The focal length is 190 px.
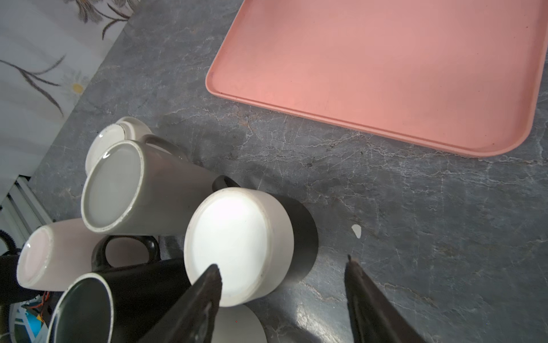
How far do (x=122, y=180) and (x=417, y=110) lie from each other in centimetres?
28.7

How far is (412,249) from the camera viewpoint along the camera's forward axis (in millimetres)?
174

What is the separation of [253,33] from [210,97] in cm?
12.2

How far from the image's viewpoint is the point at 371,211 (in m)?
0.19

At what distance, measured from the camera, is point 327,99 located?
0.24 meters

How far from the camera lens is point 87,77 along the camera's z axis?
0.51 metres

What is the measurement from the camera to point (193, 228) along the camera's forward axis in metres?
0.14

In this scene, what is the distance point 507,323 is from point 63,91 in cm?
83.8

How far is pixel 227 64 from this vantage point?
12.68 inches

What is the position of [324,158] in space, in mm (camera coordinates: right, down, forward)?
(50, -7, 225)

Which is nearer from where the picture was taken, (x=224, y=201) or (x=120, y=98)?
(x=224, y=201)

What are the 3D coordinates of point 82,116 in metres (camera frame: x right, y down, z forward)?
(-0.466, -0.105, 0.450)

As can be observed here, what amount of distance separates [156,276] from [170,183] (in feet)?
0.32

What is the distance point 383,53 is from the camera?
0.766ft

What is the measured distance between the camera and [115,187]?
16.3 centimetres

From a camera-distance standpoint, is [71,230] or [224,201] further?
[71,230]

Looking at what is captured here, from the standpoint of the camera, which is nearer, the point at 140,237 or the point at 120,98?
the point at 140,237
